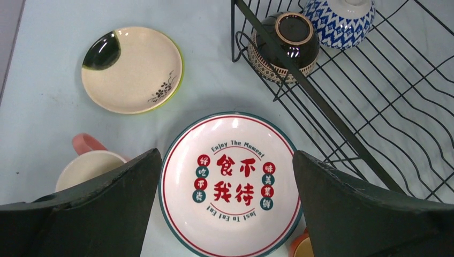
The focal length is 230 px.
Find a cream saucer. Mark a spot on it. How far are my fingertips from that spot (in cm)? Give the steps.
Where the fingertips would meet: at (224, 156), depth ≈ 14.9 cm
Cream saucer: at (133, 69), depth ≈ 37.3 cm
Ahead = object depth − fingertip depth = 37.3 − 14.9 = 22.4 cm
Right of the fingertips ≈ -15.3 cm
Down from the fingertips ≈ -11.4 cm
Total distance = √(ahead² + right² + down²) = √(22.4² + (-15.3)² + (-11.4)²) = 29.4 cm
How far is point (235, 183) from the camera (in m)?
0.328
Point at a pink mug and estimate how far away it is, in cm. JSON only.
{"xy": [88, 164], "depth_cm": 26.1}
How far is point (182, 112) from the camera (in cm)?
36.8
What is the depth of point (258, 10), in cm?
41.9
